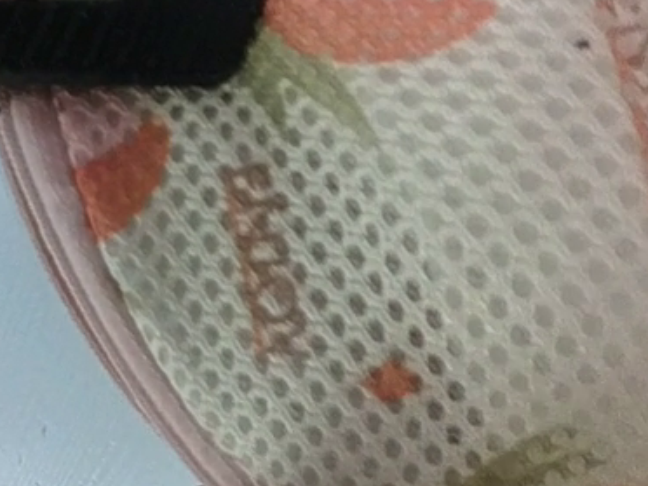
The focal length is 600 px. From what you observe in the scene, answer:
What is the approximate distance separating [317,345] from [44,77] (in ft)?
0.156

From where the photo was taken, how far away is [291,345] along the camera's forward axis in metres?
0.076

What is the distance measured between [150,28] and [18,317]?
144 millimetres

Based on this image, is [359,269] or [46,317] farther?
[46,317]

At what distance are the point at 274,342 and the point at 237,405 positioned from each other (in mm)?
11

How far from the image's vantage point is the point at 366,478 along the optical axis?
0.249ft

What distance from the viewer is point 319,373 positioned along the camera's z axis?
0.246ft

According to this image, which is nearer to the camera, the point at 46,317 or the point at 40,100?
the point at 40,100

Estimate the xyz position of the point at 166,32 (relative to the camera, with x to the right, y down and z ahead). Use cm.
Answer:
(-1.9, -2.6, 6.8)

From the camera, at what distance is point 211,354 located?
3.17 inches

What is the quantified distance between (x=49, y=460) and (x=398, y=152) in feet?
0.557

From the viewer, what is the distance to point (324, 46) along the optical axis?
2.74 inches

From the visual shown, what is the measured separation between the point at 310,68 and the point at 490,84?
0.022 meters

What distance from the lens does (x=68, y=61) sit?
0.065 metres

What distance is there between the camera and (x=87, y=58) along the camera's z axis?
0.065m

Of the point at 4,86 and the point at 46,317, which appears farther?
the point at 46,317

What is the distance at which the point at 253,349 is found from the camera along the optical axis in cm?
7.8

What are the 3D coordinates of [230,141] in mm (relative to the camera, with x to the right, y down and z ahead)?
(-12, -13, 75)

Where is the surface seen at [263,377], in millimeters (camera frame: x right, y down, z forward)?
(-8, 18, 78)

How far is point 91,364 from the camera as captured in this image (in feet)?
0.537

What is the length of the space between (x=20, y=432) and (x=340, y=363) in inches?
6.33
